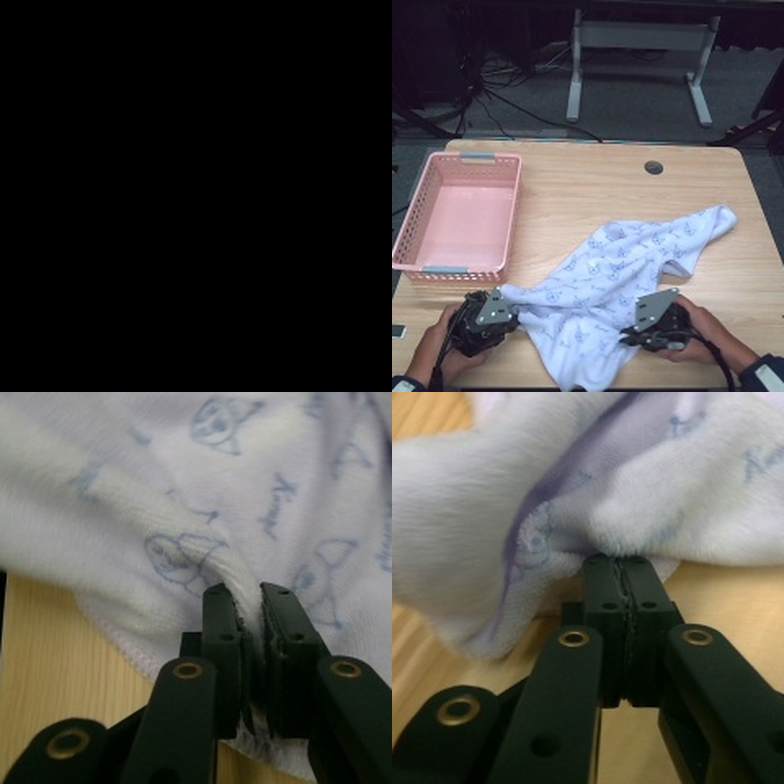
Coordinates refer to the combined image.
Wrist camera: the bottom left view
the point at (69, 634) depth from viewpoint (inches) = 4.4
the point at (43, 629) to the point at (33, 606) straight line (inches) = 0.6
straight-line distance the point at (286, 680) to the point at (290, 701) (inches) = 0.2
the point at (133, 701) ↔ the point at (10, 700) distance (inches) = 1.9
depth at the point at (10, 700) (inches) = 4.7
